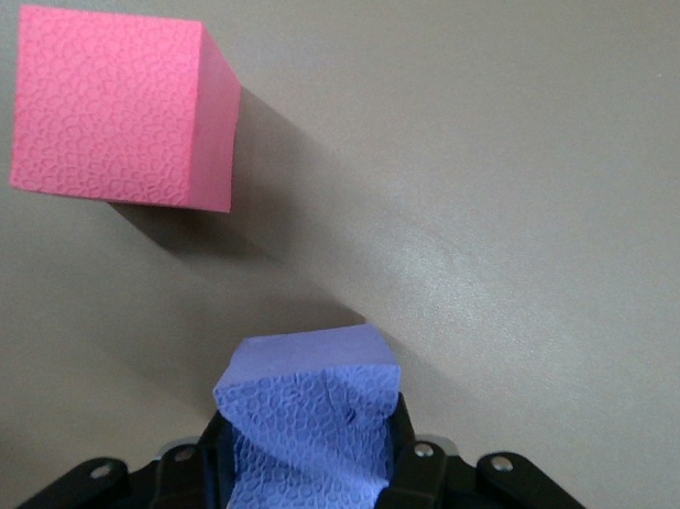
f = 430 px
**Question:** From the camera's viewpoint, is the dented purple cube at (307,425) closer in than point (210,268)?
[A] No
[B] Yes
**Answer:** [B] Yes

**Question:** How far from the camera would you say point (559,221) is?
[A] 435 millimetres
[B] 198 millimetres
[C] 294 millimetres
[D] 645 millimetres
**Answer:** [B] 198 millimetres

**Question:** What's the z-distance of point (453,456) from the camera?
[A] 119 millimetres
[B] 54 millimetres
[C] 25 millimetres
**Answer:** [A] 119 millimetres

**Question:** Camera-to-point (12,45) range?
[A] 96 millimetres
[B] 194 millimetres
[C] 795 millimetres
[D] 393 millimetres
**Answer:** [B] 194 millimetres

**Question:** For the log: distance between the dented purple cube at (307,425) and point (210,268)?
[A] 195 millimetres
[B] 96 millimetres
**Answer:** [B] 96 millimetres

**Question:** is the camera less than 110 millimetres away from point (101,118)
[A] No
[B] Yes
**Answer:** [A] No

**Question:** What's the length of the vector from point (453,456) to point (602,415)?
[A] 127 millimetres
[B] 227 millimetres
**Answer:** [A] 127 millimetres

